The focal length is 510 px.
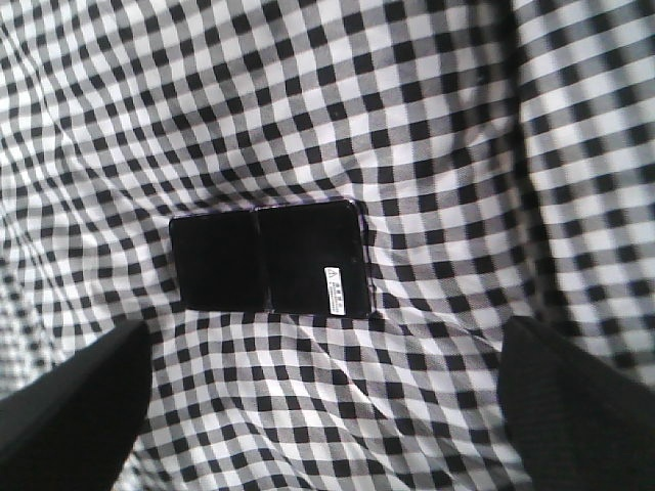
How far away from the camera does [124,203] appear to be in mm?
379

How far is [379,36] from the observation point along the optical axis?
250mm

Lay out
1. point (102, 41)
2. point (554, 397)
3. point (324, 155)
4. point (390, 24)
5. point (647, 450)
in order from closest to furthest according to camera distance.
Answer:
1. point (647, 450)
2. point (554, 397)
3. point (390, 24)
4. point (324, 155)
5. point (102, 41)

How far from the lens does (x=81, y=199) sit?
14.95 inches

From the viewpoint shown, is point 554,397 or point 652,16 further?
point 652,16

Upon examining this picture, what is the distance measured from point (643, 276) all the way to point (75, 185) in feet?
1.222

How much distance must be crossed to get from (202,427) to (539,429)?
31.7 cm

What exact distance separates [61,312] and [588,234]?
1.226 feet

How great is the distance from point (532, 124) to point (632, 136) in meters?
0.048

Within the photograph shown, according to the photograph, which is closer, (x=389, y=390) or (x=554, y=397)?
(x=554, y=397)

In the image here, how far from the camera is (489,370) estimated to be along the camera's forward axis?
27.2cm

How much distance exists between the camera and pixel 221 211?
14.16 inches

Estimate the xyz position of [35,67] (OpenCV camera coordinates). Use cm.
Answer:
(-20.7, -11.8, 36.5)

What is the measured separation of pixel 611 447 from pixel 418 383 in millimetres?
226

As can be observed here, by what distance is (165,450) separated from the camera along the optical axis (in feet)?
1.205

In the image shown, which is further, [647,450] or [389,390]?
[389,390]

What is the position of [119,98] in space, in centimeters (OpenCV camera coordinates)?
(-13.6, -8.7, 33.5)

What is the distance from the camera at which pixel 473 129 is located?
0.262 m

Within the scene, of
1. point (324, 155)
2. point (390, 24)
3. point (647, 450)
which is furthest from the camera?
point (324, 155)

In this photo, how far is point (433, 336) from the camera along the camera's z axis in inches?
11.05

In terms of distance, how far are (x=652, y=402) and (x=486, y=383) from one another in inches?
8.19

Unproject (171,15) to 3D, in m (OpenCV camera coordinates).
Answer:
(-0.090, -0.125, 0.296)

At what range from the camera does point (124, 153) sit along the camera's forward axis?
0.352 metres
